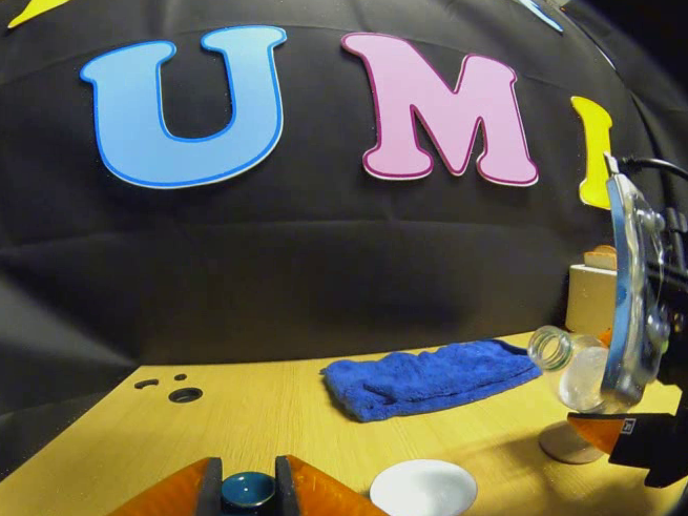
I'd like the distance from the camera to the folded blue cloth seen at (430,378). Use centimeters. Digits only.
43.8
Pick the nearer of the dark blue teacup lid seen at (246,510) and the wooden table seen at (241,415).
dark blue teacup lid
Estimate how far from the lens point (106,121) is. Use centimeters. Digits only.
37.8
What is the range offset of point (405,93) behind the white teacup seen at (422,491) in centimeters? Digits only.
29.0
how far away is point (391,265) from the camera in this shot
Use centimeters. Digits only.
55.5
